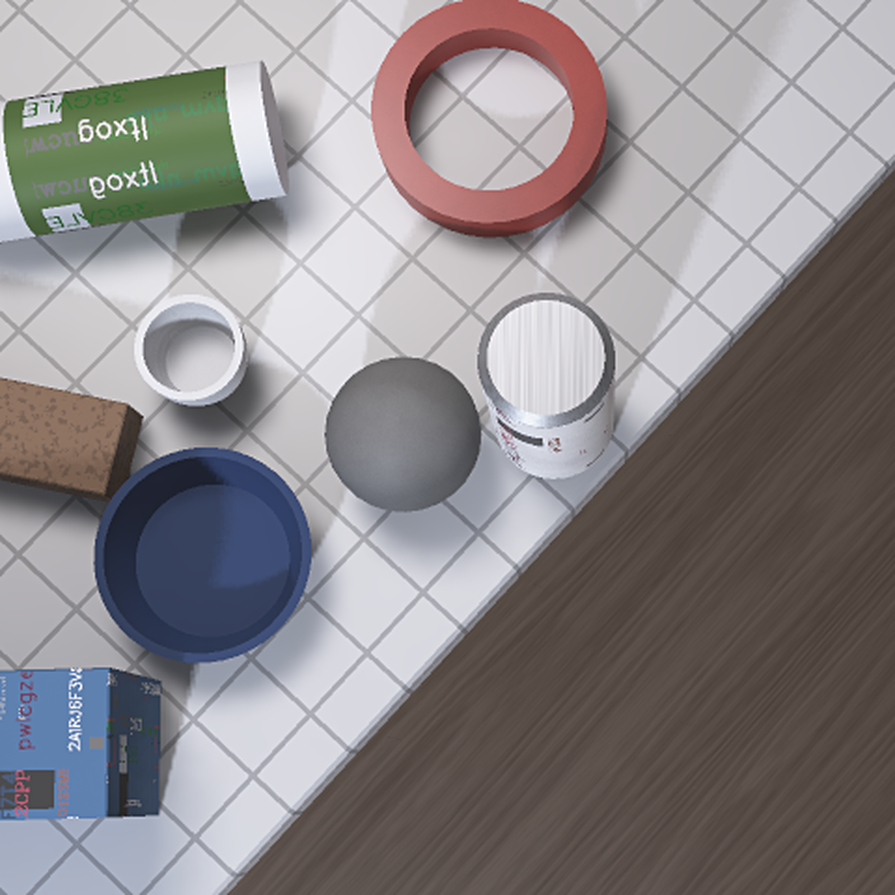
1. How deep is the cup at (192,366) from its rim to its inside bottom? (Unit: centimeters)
2.9
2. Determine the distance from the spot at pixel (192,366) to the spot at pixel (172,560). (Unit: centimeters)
8.7
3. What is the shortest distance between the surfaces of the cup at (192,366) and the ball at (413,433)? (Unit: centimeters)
4.4
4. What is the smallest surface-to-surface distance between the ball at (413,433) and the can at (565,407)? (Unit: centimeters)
0.5
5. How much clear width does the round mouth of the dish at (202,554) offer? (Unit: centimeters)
8.5
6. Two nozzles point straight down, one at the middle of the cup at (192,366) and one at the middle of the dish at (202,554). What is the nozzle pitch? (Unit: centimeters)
8.9
